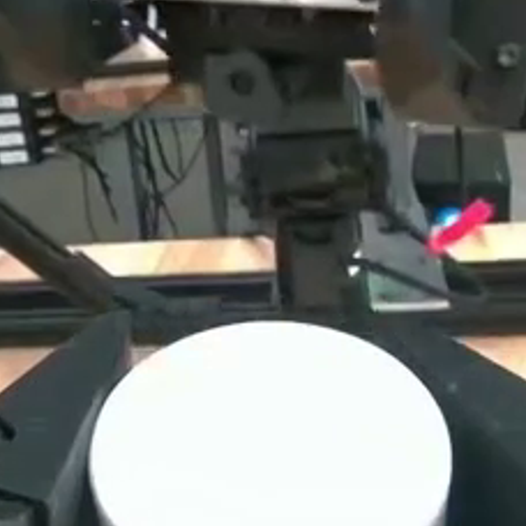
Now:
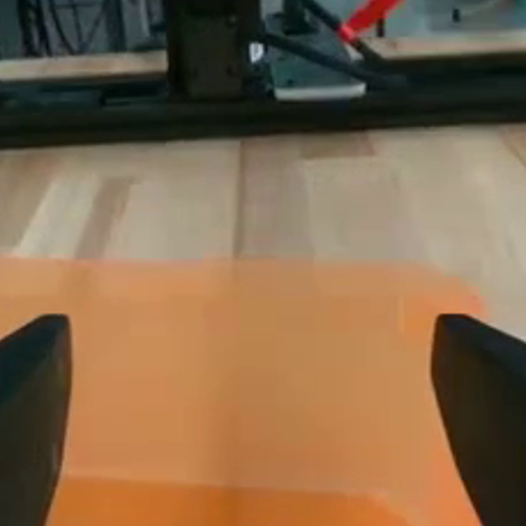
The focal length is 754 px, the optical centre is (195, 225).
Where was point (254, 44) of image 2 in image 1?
[352, 265]
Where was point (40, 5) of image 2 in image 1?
[147, 145]
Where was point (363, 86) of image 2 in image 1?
[446, 302]
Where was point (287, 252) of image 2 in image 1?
hidden
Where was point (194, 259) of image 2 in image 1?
hidden
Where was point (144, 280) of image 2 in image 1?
hidden
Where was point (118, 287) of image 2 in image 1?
hidden
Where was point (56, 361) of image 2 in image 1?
on the gripper
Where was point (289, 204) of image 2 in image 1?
hidden
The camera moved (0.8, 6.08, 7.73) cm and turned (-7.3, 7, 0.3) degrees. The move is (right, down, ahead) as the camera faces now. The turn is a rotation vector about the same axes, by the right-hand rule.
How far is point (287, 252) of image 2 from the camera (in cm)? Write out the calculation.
In image 1: hidden, so can't triangulate
Depth ~ 31.5 cm
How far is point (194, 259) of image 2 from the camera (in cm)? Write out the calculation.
In image 1: hidden, so can't triangulate
Depth ~ 31.5 cm
